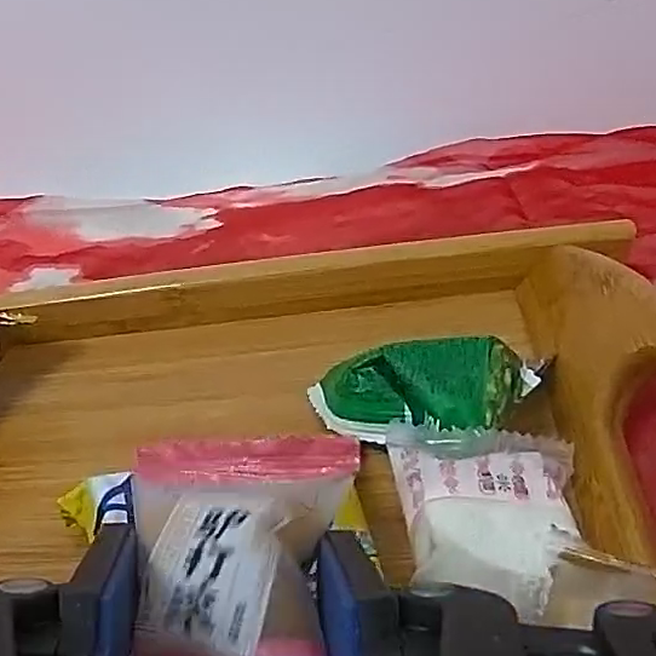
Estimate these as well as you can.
If the green packet @ 443,383 were nudged toward the picture's centre line, which way would it travel, right or left?
left
Which side, right or left, should the arm veer to deliberately nudge the green packet @ 443,383?
right
